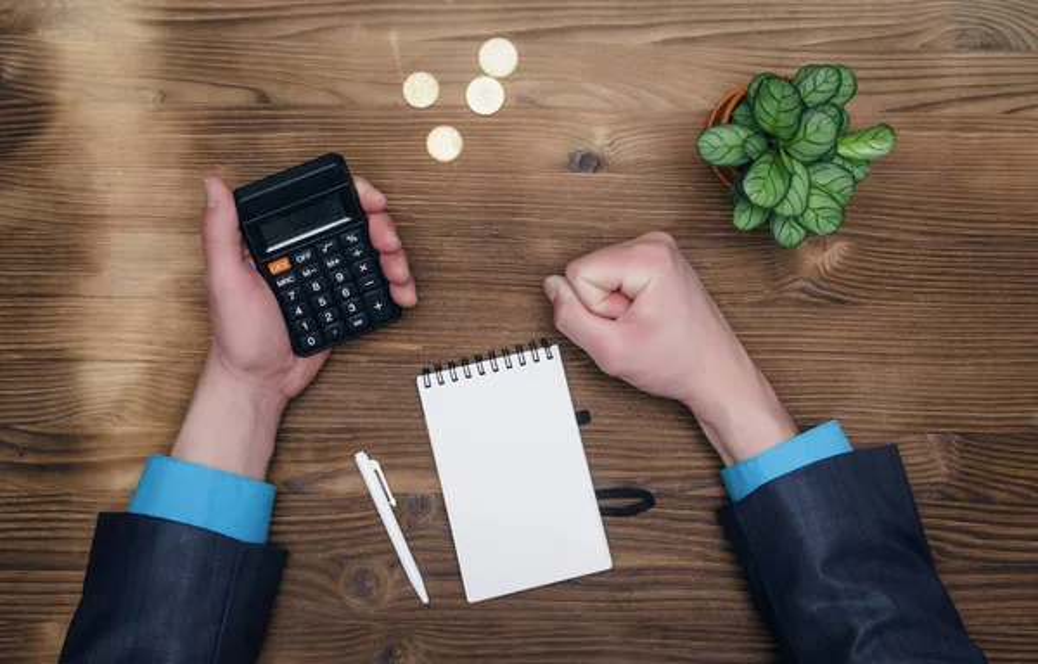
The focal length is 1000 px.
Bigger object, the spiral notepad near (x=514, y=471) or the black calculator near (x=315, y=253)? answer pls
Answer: the spiral notepad
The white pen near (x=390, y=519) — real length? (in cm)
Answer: 10.7 centimetres
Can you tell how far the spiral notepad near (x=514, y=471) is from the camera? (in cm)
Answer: 65.6 centimetres
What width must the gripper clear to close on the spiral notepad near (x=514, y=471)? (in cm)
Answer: 9.4 centimetres
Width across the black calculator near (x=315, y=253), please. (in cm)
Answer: 7.1 centimetres
